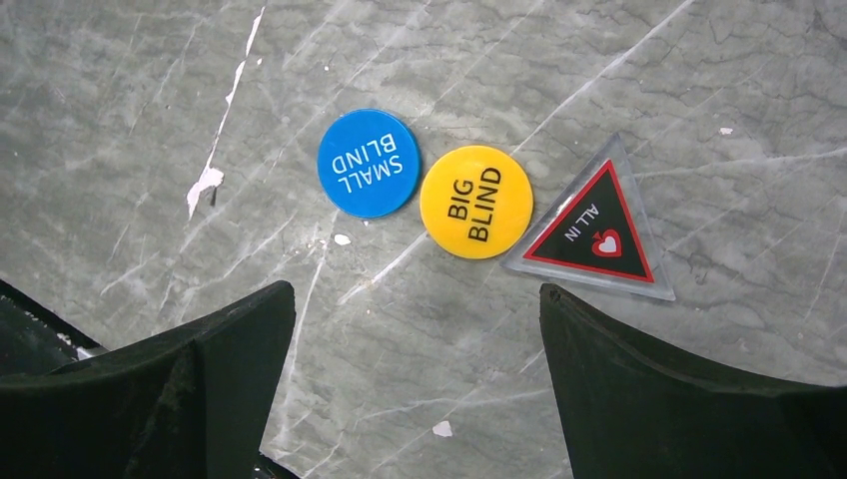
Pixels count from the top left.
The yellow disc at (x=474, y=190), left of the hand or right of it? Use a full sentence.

In this image, the yellow disc at (x=474, y=190) sits on the gripper's right.

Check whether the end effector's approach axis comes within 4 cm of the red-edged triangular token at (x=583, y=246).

No.

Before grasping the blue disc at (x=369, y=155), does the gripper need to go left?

Yes.

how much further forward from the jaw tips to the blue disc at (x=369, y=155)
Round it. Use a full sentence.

Only counting the approach direction, the blue disc at (x=369, y=155) is forward of the fingertip plane by 8 cm.

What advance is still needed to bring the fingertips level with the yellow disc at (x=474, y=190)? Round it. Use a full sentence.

Depth-wise, along the approach, the yellow disc at (x=474, y=190) lies in front of the fingers by 6 cm.

